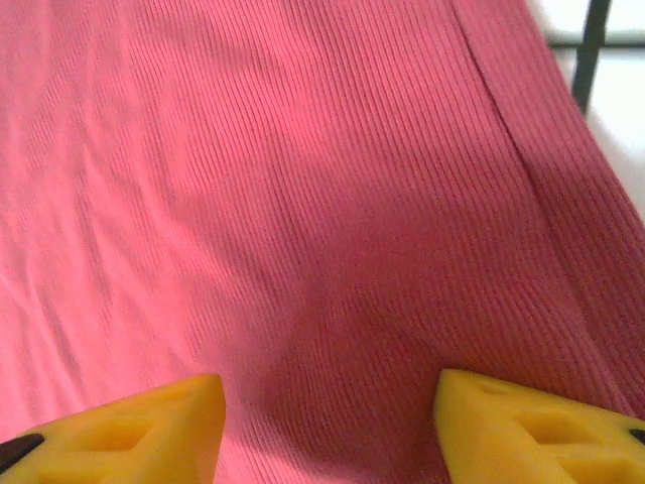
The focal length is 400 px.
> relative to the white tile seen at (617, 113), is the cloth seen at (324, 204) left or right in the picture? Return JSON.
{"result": "left"}
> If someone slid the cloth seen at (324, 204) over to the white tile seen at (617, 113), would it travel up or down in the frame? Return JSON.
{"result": "up"}
